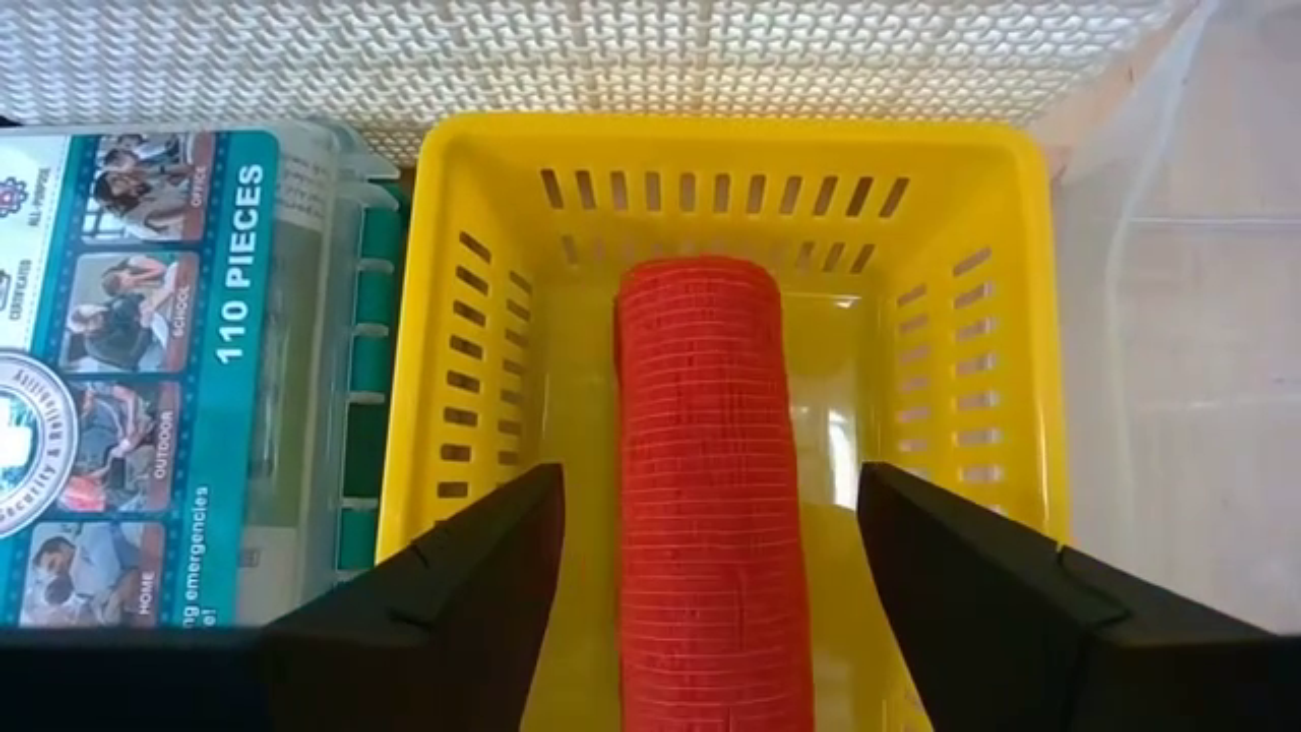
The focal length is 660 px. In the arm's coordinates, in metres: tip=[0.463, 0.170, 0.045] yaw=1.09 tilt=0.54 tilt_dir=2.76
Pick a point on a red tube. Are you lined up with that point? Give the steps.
Red tube: pixel (708, 489)
Going straight down, the gripper lands at: (715, 487)
Error right in the picture ≈ -0.001 m
Error up in the picture ≈ 0.000 m
Picture right, in the arm's axes = (cos(yaw), sin(yaw)) = (cos(1.09), sin(1.09)) = (0.462, 0.887)
Picture up, in the arm's axes = (-sin(yaw), cos(yaw)) = (-0.887, 0.462)
Move = error right × picture right + error up × picture up = -0.001 × (0.462, 0.887) + 0.000 × (-0.887, 0.462) = (0.000, -0.001) m
Goal = tip + move = (0.463, 0.170) + (0.000, -0.001) = (0.463, 0.169) m
Length of the move = √(0.000² + (-0.001)²) = 0.001 m
Lined up (within 0.02 m)? 0.001 < 0.02, so yes
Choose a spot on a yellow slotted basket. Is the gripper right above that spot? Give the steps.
Yellow slotted basket: pixel (472, 285)
Going straight down, the gripper lands at: (715, 487)
Error right in the picture ≈ -0.049 m
Error up in the picture ≈ 0.041 m
Picture right, in the arm's axes = (cos(yaw), sin(yaw)) = (cos(1.09), sin(1.09)) = (0.462, 0.887)
Picture up, in the arm's axes = (-sin(yaw), cos(yaw)) = (-0.887, 0.462)
Move = error right × picture right + error up × picture up = -0.049 × (0.462, 0.887) + 0.041 × (-0.887, 0.462) = (-0.059, -0.025) m
Goal = tip + move = (0.463, 0.170) + (-0.059, -0.025) = (0.404, 0.145) m
Length of the move = √((-0.059)² + (-0.025)²) = 0.064 m
Lined up (within 0.02 m)? 0.064 ≥ 0.02, so no
